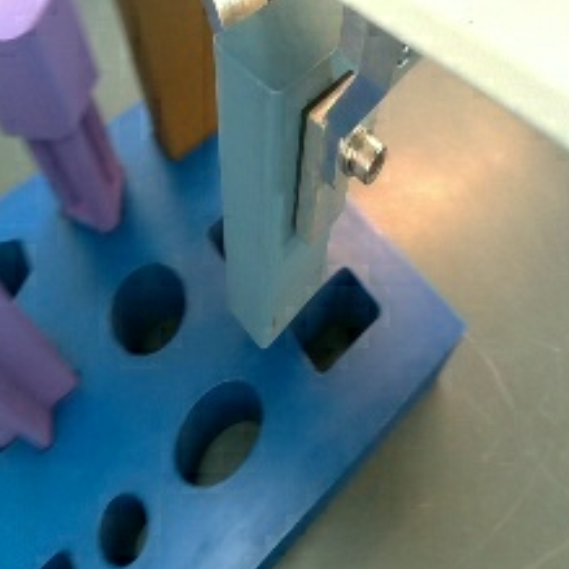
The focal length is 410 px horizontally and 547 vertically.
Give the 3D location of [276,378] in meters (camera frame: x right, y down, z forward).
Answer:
(-0.004, 0.034, 0.201)

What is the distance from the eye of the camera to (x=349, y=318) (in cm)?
25.0

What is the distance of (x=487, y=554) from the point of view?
215 mm

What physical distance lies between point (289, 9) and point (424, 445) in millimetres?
189

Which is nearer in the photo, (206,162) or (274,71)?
(274,71)

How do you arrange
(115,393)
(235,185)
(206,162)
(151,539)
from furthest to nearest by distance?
(206,162)
(115,393)
(151,539)
(235,185)

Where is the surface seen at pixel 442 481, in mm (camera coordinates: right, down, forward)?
(86, 80, 228)

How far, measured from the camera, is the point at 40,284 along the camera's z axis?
225 millimetres

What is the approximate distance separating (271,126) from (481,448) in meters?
0.19

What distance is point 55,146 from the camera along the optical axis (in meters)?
0.20

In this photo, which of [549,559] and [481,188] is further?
[481,188]

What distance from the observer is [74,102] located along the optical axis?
183 mm

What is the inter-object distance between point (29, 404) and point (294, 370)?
4.84 inches

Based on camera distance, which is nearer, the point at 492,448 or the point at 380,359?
the point at 380,359

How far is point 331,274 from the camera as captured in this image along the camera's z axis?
222mm

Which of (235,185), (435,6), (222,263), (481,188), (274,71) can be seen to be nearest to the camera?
(435,6)

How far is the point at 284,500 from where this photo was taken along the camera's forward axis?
7.05 inches

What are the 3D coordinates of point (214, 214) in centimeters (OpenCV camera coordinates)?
(-4.2, -3.2, 24.2)

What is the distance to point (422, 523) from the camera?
220 millimetres

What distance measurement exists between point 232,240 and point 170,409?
75 mm

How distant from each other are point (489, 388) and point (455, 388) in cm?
1.9

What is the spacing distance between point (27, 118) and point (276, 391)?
0.15m

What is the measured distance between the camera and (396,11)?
0.07 m
